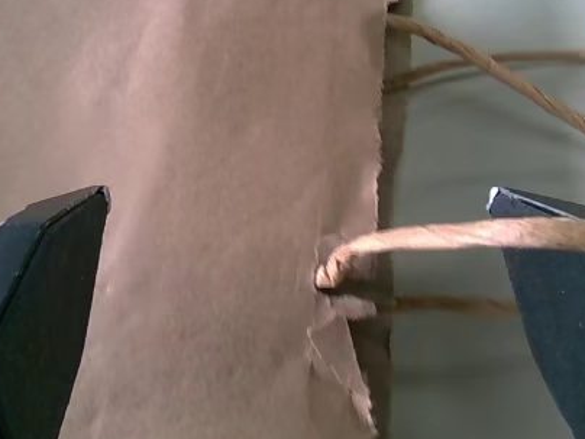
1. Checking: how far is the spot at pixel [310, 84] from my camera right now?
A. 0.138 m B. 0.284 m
A. 0.138 m
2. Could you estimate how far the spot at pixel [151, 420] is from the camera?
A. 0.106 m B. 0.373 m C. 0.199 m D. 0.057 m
A. 0.106 m
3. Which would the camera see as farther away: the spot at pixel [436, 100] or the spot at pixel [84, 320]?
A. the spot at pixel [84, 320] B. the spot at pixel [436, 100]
B. the spot at pixel [436, 100]
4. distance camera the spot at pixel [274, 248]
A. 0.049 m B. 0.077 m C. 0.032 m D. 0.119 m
D. 0.119 m
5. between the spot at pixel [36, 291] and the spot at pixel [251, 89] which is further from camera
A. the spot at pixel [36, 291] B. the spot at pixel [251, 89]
B. the spot at pixel [251, 89]
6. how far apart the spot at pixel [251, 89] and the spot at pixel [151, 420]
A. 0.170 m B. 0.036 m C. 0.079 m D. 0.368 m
C. 0.079 m
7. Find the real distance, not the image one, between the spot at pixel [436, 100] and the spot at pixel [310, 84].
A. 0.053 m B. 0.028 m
A. 0.053 m
